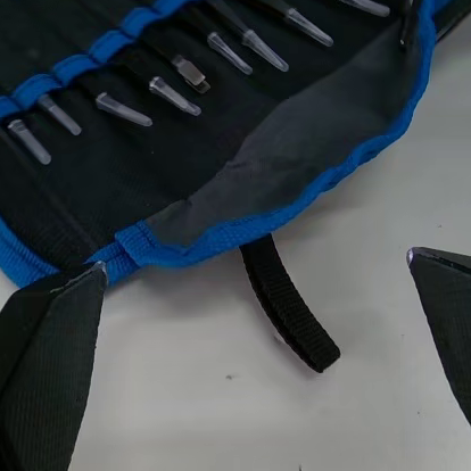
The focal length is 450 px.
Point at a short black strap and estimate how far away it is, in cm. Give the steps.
Location: (290, 316)
Endpoints: (268, 317), (300, 298)
Span in the image = sqrt((300 - 268)**2 + (317 - 298)**2) = 37 px
True span ~ 1.1 cm
Distance from the camera = focal length * true span / span in the image = 450 * 1.1 / 37 = 13.4 cm
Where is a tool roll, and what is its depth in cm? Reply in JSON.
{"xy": [129, 112], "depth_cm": 17.3}
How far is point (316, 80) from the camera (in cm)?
17.6
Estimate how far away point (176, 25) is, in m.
0.20
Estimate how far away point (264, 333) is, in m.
0.13
